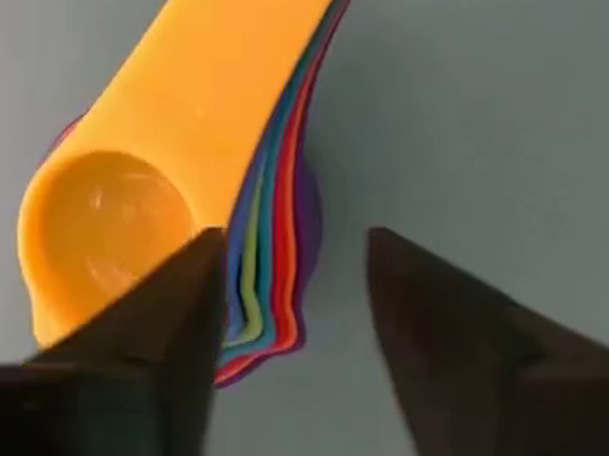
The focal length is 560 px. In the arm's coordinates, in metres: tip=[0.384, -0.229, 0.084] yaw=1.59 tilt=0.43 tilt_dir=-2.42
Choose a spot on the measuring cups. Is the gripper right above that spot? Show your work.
Measuring cups: at (192, 167)
Where the gripper would land: (342, 208)
Offset right in the image ≈ -0.023 m
Offset up in the image ≈ 0.016 m
Image right, in the arm's axes = (cos(yaw), sin(yaw)) = (cos(1.59), sin(1.59)) = (-0.019, 1.000)
Image up, in the arm's axes = (-sin(yaw), cos(yaw)) = (-1.000, -0.019)
Move = offset right · image right + offset up · image up = -0.023 · (-0.019, 1.000) + 0.016 · (-1.000, -0.019) = (-0.016, -0.023) m
Target = tip + move = (0.384, -0.229) + (-0.016, -0.023) = (0.368, -0.252) m
Distance to move = √((-0.016)² + (-0.023)²) = 0.028 m
Lined up (within 0.02 m)? 0.028 ≥ 0.02, so no
